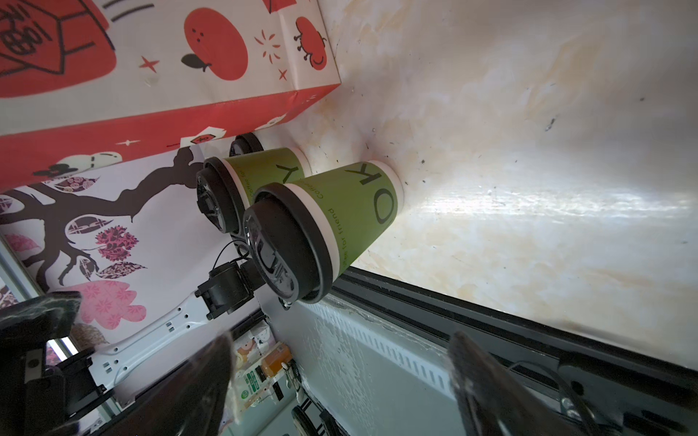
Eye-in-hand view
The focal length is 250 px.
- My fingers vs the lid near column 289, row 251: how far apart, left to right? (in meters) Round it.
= left by 0.03
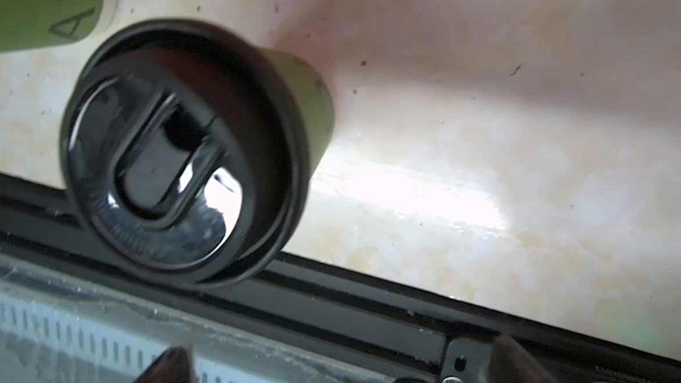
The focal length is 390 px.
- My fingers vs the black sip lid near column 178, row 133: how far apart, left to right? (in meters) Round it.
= left by 0.05
